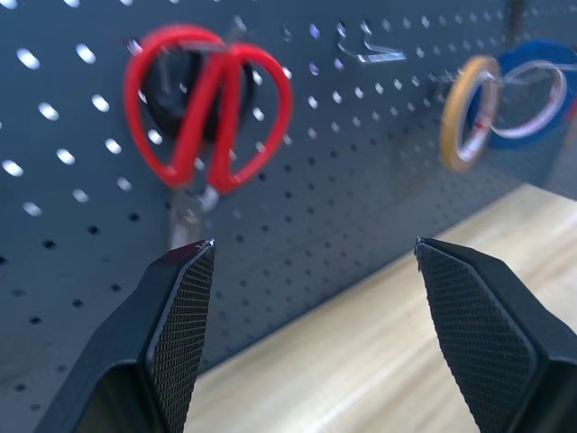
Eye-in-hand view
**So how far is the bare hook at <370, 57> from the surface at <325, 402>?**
282 mm

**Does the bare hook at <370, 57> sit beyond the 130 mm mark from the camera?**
yep

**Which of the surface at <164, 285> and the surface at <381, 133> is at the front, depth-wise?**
the surface at <164, 285>

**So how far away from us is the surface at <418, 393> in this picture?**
310 mm

